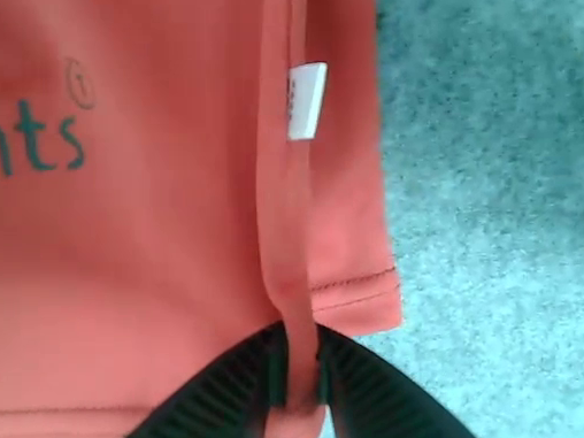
(1) What's the physical length of the small white tag?
1: 1.7 cm 2: 3.1 cm
Solution: 1
(2) Need depth of the small white tag from the camera.
1: 8.0 cm 2: 12.0 cm
Solution: 2
